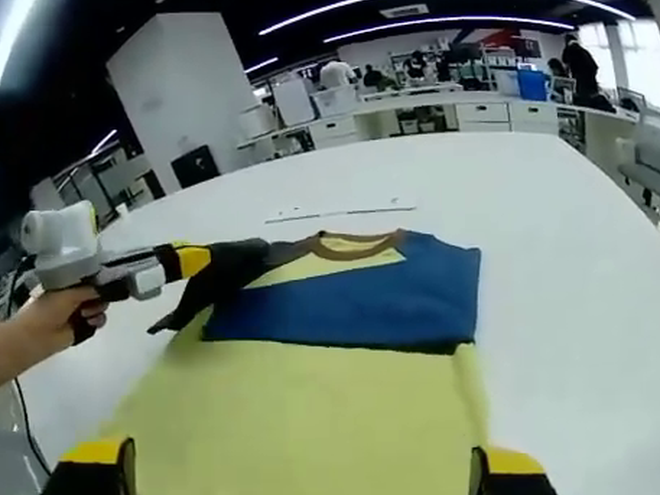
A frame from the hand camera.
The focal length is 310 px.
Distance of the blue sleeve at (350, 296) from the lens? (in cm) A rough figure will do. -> Around 32 cm.
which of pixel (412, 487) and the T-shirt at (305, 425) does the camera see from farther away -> The T-shirt at (305, 425).
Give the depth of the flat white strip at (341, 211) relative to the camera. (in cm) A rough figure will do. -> Around 55 cm.
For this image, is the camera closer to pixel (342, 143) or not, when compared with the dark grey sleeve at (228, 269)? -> Nope.
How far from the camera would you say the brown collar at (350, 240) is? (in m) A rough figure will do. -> Around 0.43 m.
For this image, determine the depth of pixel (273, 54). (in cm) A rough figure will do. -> Around 551 cm.
